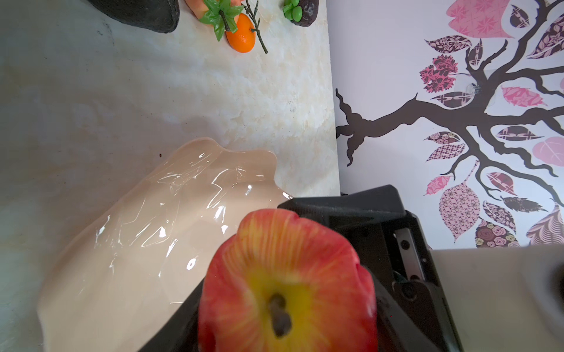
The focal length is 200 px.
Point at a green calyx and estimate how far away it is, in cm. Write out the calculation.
Pixel: (222, 12)
Opposite edges: (203, 16), (235, 22)
Size in the image = sqrt((235 - 203)^2 + (22 - 16)^2) = 33 px
Actual size ≈ 3.4 cm
Depth = focal length * actual size / size in the image = 200 * 3.4 / 33 = 20.6 cm
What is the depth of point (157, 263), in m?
0.186
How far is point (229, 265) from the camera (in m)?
0.065
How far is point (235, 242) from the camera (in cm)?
6.9
